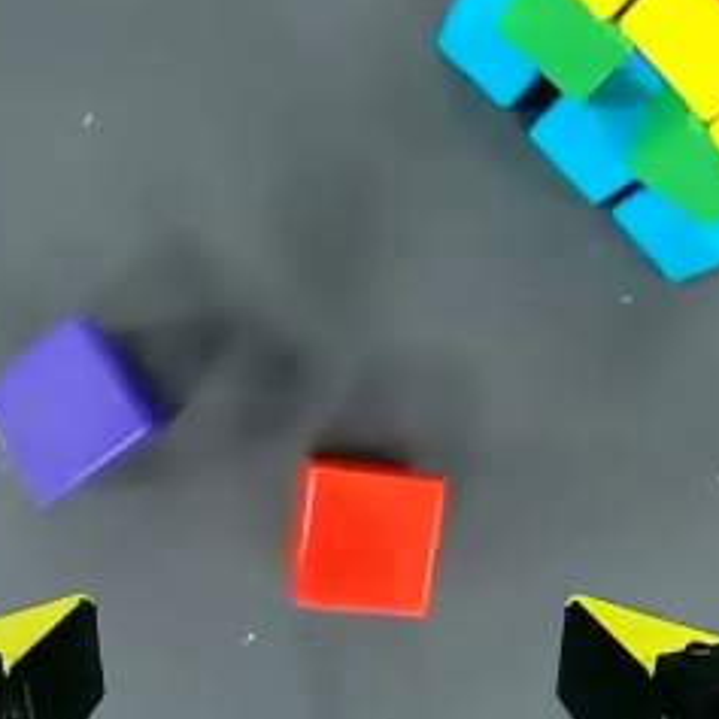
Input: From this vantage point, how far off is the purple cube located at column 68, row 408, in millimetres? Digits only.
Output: 124
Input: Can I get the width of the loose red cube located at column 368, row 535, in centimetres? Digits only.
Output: 3.2
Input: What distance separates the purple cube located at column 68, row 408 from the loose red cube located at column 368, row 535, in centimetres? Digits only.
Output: 6.8
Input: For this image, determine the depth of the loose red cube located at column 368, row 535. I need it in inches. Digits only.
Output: 5.2
